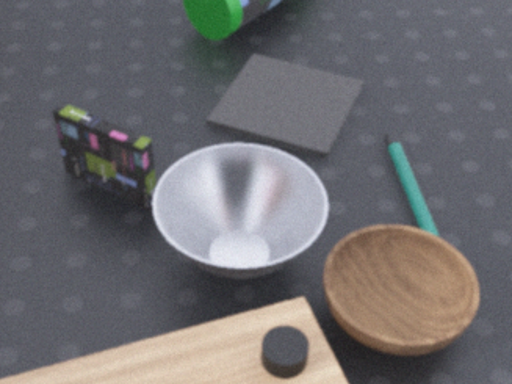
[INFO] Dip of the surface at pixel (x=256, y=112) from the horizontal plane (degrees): 0
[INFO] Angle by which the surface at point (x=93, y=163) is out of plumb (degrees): 0
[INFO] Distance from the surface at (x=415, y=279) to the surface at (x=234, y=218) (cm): 12.6
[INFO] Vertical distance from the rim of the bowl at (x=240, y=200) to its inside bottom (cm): 4.8
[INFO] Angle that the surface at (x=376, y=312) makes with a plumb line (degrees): 90
